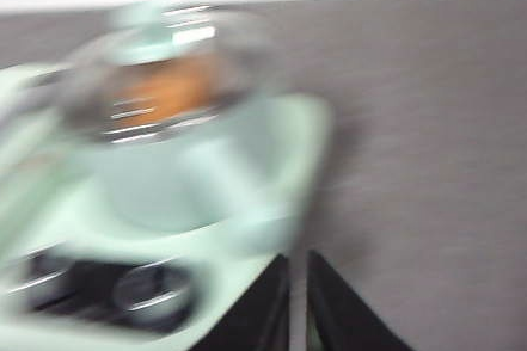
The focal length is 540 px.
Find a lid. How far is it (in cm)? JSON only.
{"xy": [172, 66], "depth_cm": 36.7}
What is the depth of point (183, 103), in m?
0.359
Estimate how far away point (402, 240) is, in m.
0.403
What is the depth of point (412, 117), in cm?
51.6
